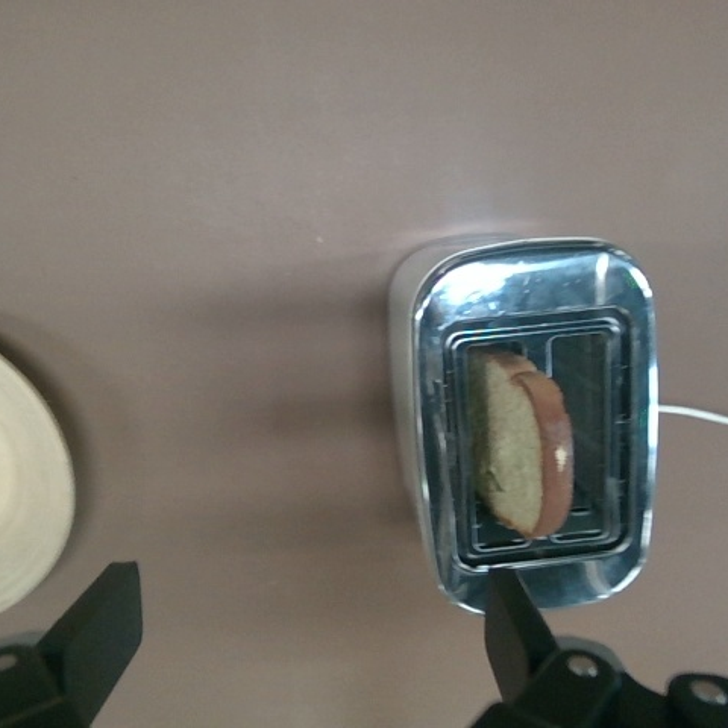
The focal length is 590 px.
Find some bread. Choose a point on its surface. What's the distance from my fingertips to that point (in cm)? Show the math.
Where the fingertips would meet: pixel (320, 580), depth ≈ 16.4 cm
Bread: pixel (517, 416), depth ≈ 34.0 cm
Forward = object depth - fingertip depth = 34.0 - 16.4 = 17.6 cm
Right of the fingertips ≈ 10.3 cm
Down from the fingertips ≈ -3.1 cm
Distance = √(forward² + right² + down²) = √(17.6² + 10.3² + (-3.1)²) = 20.6 cm
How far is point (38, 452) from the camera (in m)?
0.528
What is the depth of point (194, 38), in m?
0.482
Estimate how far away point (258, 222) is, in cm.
51.5
